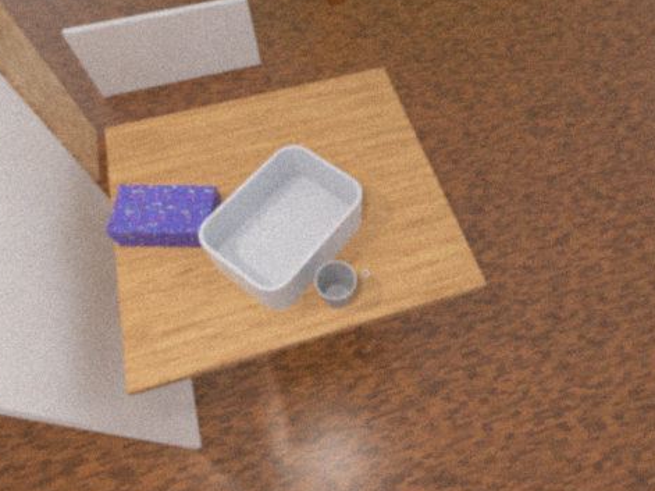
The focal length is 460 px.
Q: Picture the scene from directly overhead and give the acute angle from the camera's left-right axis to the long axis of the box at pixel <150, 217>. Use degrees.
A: 2°
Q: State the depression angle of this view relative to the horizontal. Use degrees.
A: 63°
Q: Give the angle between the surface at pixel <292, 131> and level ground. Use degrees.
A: 0°
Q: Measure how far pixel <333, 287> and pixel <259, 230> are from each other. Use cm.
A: 22.2 centimeters
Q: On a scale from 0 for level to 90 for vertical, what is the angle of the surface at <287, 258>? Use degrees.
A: 0°
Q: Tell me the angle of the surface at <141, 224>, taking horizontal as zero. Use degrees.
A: 0°
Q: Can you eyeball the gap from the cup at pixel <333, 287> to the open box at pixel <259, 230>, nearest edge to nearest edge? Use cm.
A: 2.1 centimeters
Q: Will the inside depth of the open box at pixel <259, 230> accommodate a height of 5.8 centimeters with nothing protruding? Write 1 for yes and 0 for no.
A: 1
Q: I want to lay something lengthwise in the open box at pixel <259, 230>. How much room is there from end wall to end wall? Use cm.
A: 29.9 centimeters
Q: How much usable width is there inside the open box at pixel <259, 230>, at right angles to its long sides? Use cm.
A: 21.2 centimeters
